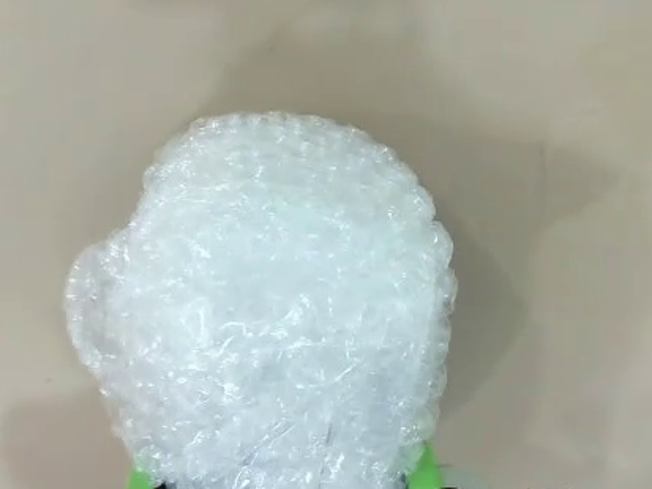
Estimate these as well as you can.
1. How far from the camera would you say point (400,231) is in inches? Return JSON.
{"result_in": 4.5}
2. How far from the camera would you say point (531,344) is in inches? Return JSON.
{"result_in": 7.7}
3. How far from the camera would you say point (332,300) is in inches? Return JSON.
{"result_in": 4.2}
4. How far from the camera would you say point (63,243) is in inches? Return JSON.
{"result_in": 7.1}
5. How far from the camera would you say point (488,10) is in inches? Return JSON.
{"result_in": 6.1}
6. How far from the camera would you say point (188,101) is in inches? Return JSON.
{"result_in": 6.5}
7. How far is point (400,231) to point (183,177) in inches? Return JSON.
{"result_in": 1.9}
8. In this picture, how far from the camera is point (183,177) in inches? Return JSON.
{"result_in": 4.8}
